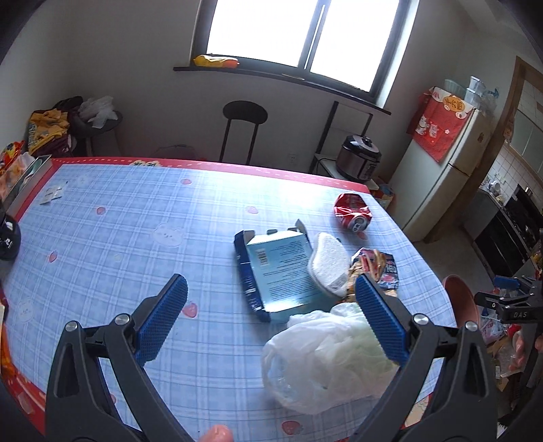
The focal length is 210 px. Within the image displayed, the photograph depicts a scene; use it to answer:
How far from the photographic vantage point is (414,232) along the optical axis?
5.099ft

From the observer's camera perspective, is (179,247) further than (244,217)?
No

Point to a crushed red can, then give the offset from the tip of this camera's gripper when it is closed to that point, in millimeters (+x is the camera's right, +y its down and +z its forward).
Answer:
(351, 213), offset (181, -46, 321)

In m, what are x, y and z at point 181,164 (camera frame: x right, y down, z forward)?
(-0.248, -0.144, 0.520)

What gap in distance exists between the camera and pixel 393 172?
5.885 feet

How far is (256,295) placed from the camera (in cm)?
29.5

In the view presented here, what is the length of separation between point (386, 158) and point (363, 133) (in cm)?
40.5

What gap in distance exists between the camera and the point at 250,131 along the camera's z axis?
1.260 meters

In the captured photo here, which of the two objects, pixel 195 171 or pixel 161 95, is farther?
pixel 161 95

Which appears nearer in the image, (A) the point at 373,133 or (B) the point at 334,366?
(B) the point at 334,366

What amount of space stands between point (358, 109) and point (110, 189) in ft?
5.058

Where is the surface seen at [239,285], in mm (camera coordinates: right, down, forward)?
(-52, 109, 322)

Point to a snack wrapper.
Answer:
(384,269)

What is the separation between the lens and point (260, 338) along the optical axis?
0.265 meters

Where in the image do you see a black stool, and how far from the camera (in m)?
(244, 116), 1.013 m

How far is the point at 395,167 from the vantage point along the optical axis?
175.3 cm

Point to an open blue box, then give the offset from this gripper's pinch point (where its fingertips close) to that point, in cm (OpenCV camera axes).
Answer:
(278,269), offset (1.1, 4.9, 20.4)

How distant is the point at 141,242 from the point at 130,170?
26.1 cm

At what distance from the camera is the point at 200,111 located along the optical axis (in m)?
1.073

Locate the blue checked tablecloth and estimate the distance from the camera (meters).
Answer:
(136, 218), 0.361 meters

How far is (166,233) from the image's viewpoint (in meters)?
0.356

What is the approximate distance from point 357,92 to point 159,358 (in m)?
1.801

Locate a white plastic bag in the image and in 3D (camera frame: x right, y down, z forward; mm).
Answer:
(322, 354), at (50, 134, 170)
